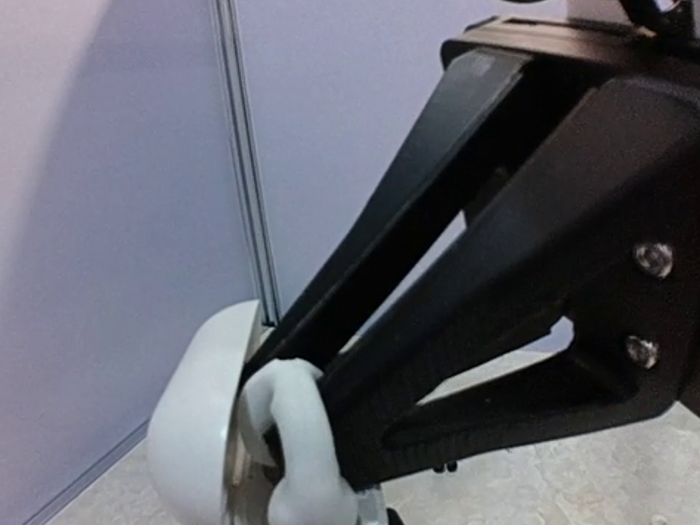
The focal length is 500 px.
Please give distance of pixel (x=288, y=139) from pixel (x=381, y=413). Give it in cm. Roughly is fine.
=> 81 centimetres
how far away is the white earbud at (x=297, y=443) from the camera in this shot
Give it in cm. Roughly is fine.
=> 7 centimetres
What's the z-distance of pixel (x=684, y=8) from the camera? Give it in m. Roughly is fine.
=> 0.07 metres
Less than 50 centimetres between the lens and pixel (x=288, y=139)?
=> no
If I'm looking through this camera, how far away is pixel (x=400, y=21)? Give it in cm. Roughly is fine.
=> 70 centimetres
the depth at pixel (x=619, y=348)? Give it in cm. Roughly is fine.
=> 8 centimetres
